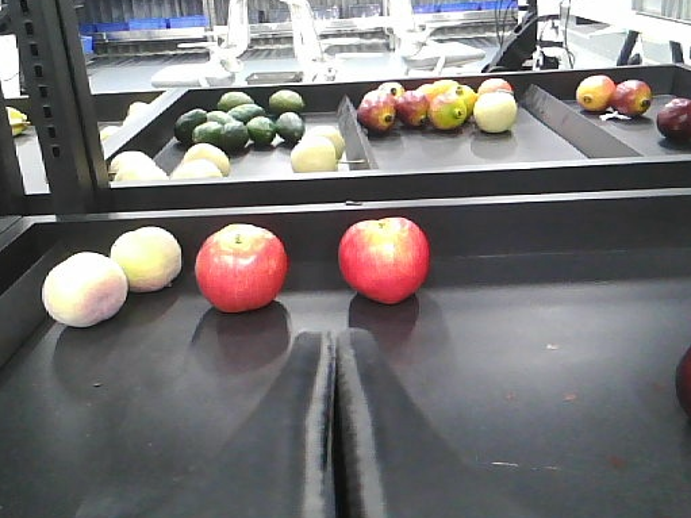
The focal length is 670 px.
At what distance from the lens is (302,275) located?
0.81 meters

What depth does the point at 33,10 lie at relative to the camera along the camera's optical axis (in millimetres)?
741

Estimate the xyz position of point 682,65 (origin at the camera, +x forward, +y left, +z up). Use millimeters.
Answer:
(1483, -744, 430)

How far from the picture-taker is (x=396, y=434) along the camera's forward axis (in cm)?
8.4

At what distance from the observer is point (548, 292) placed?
0.74 meters

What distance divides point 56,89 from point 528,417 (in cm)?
63.1

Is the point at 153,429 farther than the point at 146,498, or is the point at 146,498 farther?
the point at 153,429

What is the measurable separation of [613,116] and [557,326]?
0.85 m

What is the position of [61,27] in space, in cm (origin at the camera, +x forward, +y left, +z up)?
(78.5, 34.0, 27.7)

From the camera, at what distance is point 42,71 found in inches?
30.36

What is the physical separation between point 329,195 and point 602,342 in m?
0.41

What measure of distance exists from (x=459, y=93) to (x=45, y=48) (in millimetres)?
858

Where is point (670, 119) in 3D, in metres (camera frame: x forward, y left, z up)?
(1.174, -0.565, 0.244)

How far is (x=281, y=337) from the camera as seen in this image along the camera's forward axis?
2.245ft

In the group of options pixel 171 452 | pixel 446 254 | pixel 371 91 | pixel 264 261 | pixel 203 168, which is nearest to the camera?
pixel 171 452

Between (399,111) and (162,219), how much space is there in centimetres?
70.4

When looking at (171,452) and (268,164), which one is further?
(268,164)

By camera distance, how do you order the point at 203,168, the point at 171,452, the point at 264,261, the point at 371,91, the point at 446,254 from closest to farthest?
1. the point at 171,452
2. the point at 264,261
3. the point at 446,254
4. the point at 203,168
5. the point at 371,91

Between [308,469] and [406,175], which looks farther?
[406,175]

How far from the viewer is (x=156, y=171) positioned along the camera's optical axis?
0.99 m

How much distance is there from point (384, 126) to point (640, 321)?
30.29 inches

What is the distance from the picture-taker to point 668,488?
47.5 centimetres

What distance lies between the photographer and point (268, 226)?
0.81 m
